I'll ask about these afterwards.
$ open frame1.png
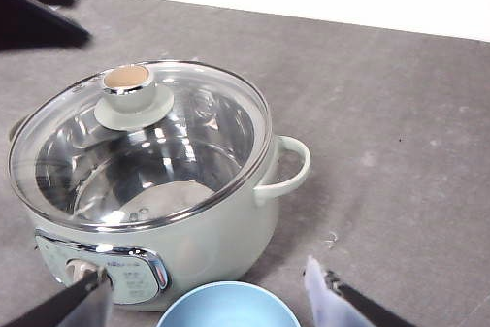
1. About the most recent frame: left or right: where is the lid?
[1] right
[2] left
2
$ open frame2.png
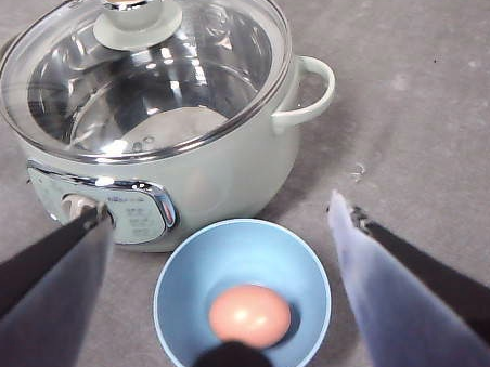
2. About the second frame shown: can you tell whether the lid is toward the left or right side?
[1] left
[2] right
1
